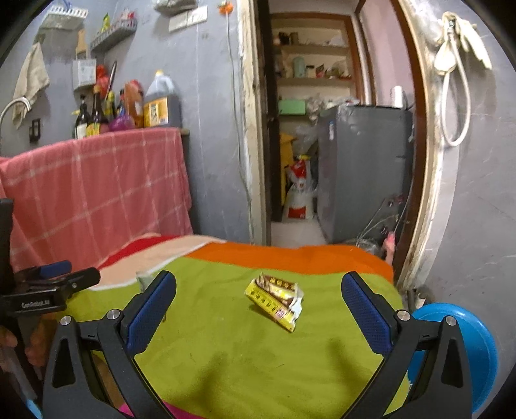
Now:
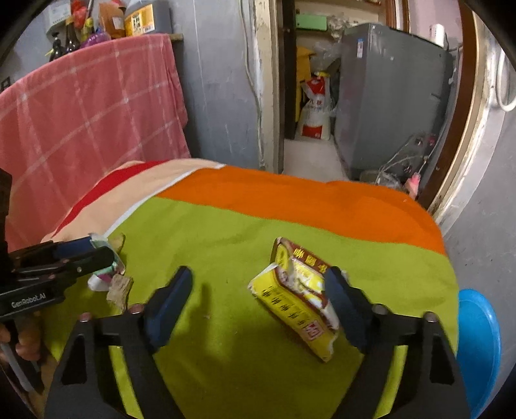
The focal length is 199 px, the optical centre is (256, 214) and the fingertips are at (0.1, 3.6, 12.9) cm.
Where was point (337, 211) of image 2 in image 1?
[300, 261]
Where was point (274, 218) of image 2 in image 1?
[259, 267]
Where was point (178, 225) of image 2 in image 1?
[200, 273]
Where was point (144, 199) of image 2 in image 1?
[173, 258]
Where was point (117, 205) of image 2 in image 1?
[149, 259]
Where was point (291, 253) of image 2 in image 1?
[267, 279]
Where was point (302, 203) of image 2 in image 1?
[278, 259]
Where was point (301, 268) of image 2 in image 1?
[274, 288]
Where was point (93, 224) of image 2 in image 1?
[132, 269]
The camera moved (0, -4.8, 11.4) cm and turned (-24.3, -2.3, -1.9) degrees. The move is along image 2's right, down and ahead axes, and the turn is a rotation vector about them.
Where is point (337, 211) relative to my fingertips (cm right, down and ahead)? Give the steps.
In image 1: (300, 261)
Lens distortion: too large to triangulate
Depth ≈ 17.4 cm
Right of the camera ≈ 7.5 cm
Down from the camera ≈ -0.3 cm
Offset = (right, down, depth) - fingertips = (7.5, -0.3, 17.4) - (0.1, 3.6, 12.9) = (7.4, -3.9, 4.5) cm
Is that point where the fingertips would close? no
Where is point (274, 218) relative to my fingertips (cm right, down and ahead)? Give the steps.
In image 1: (259, 267)
Lens distortion: too large to triangulate
Depth ≈ 17.3 cm
Right of the camera = (x - centre x) * depth / focal length = (274 - 256) * 17.3 / 199 = 1.6 cm
Down from the camera = (y - centre y) * depth / focal length = (218 - 214) * 17.3 / 199 = 0.3 cm
Offset = (right, down, depth) - fingertips = (1.6, 0.3, 17.3) - (0.1, 3.6, 12.9) = (1.5, -3.3, 4.4) cm
Is that point where the fingertips would close? no
